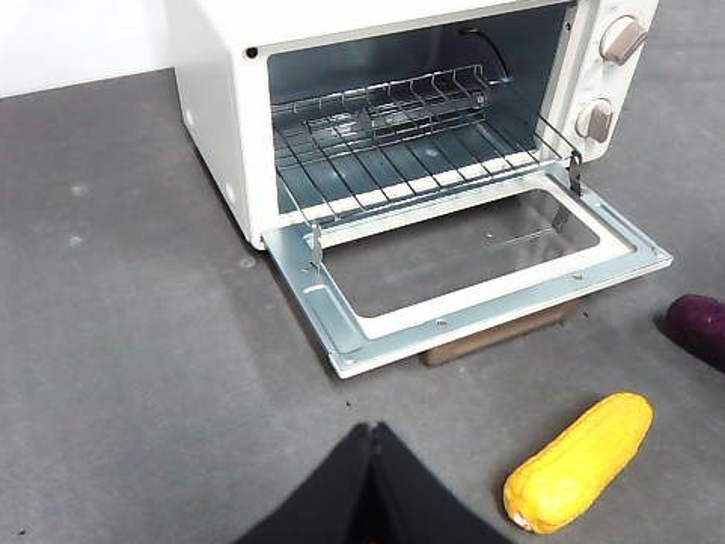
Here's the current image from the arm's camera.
Query: How far away from the viewer does the surface at 109,344 sit? (Unit: inches) Round it.
Result: The depth is 21 inches.
Query: Need the farther of the surface at 287,412 and the surface at 671,24 from the camera.
Result: That would be the surface at 671,24.
Query: Estimate the distance between the camera and the surface at 341,523. (Unit: inches) Round it.
Result: About 4 inches.
